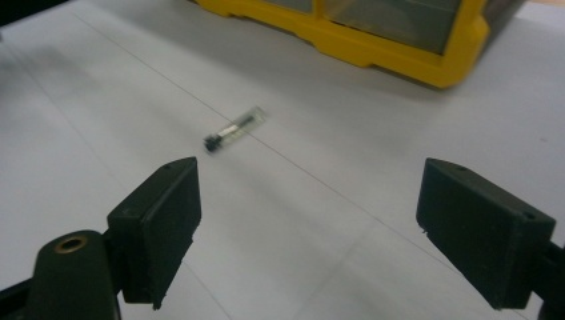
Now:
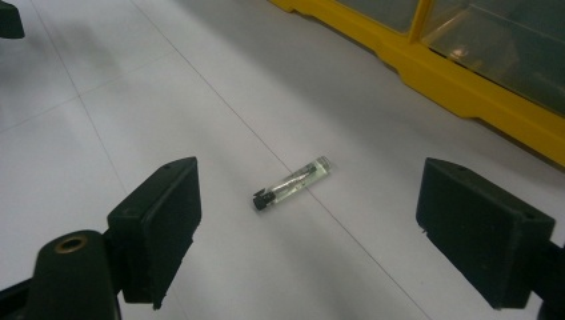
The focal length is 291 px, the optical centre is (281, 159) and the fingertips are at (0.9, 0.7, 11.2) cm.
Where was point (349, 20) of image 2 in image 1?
[271, 12]
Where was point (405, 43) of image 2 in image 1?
[313, 20]
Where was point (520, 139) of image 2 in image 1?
[402, 72]
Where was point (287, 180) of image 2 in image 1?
[229, 126]
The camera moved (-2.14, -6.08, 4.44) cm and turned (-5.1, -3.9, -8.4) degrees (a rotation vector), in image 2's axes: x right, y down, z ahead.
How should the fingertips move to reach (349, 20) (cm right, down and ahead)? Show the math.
Match in image 1: (271, 12)
Lens distortion: small
Corrected for the turn = (271, 12) rotated by (5.1, 3.9, 8.4) degrees = (315, -21)
Shift in y = -21 - 20 = -41 px
Pixels from centre = -21 - 159 = -180 px
Depth = (focal length * move down - pixels from centre * move ahead) / shift = (291 * (-6.08) - (-180) * 4.44) / (-41) = (-1769.28 - (-799.2)) / (-41) = -970.08 / (-41) = 23.7 cm
Right of the camera = (x - centre x) * depth / focal length = (349 - 281) * 23.7 / 291 = 5.5 cm
Down from the camera = (y - centre y) * depth / focal length = (20 - 159) * 23.7 / 291 = -11.3 cm
From the fingertips = (right, down, depth) - fingertips = (5.5, -11.3, 23.7) - (0.9, 0.7, 11.2) = (4.6, -12.0, 12.5) cm
Would the fingertips close on that exact spot? no
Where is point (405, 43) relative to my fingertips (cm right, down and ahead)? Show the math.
Match in image 1: (313, 20)
Lens distortion: small
Corrected for the turn = (313, 20) rotated by (5.1, 3.9, 8.4) degrees = (358, -7)
Shift in y = -7 - 43 = -50 px
Pixels from centre = -7 - 159 = -166 px
Depth = (focal length * move down - pixels from centre * move ahead) / shift = (291 * (-6.08) - (-166) * 4.44) / (-50) = (-1769.28 - (-737.04)) / (-50) = -1032.24 / (-50) = 20.6 cm
Right of the camera = (x - centre x) * depth / focal length = (405 - 281) * 20.6 / 291 = 8.8 cm
Down from the camera = (y - centre y) * depth / focal length = (43 - 159) * 20.6 / 291 = -8.2 cm
From the fingertips = (right, down, depth) - fingertips = (8.8, -8.2, 20.6) - (0.9, 0.7, 11.2) = (7.9, -8.9, 9.4) cm
Would the fingertips close on that exact spot? no
